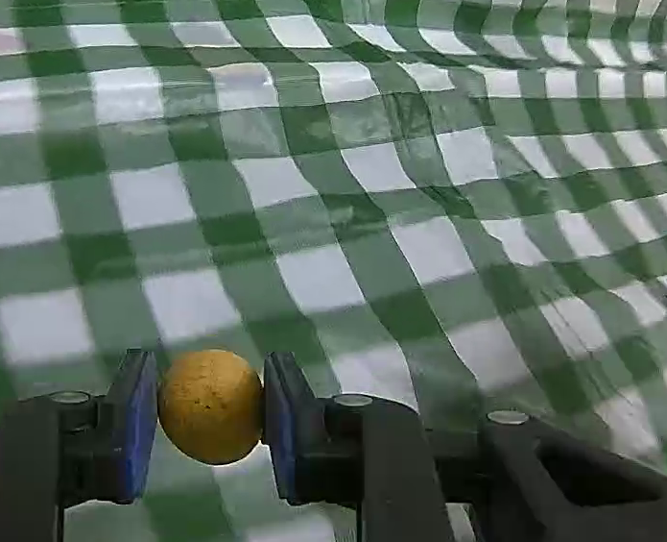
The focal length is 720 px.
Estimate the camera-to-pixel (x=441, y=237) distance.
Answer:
34.8cm.
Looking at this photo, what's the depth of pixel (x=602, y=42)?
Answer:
56.1cm.
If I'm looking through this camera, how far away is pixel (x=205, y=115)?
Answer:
33.9cm.
